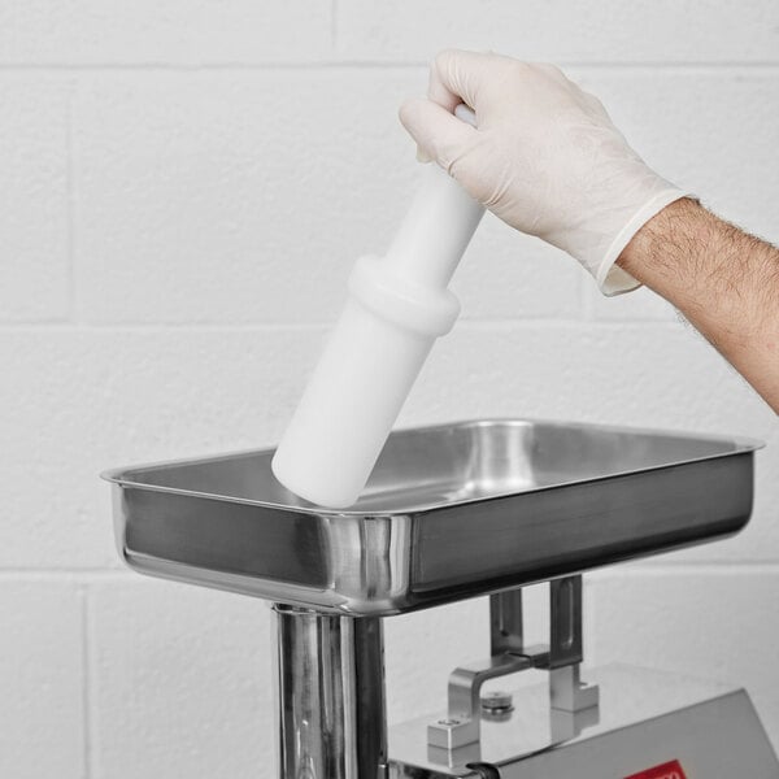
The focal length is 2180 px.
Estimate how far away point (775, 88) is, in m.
1.79
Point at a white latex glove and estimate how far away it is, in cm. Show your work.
Pixel: (540, 157)
Opposite edges: (431, 74), (636, 230)
Apparent size = √((636 − 431)² + (230 − 74)²) = 258 px
Actual size ≈ 15.1 cm
Distance from the camera = focal length × actual size / apparent size = 2180 × 15.1 / 258 = 127.6 cm
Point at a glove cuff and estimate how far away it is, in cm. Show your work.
Pixel: (608, 265)
Opposite edges: (601, 291), (669, 185)
Apparent size = √((669 − 601)² + (291 − 185)²) = 126 px
Actual size ≈ 7.4 cm
Distance from the camera = focal length × actual size / apparent size = 2180 × 7.4 / 126 = 128.0 cm
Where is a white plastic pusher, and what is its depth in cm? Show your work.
Pixel: (378, 347)
Opposite edges: (308, 499), (471, 113)
Apparent size = √((471 − 308)² + (499 − 113)²) = 419 px
Actual size ≈ 24.0 cm
Distance from the camera = focal length × actual size / apparent size = 2180 × 24.0 / 419 = 124.9 cm
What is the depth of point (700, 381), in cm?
182.2
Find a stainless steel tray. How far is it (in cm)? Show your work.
Pixel: (436, 513)
Opposite edges: (120, 544), (748, 487)
Apparent size = √((748 − 120)² + (544 − 487)²) = 631 px
Actual size ≈ 36.5 cm
Distance from the camera = focal length × actual size / apparent size = 2180 × 36.5 / 631 = 126.1 cm
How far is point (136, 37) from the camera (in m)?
1.76
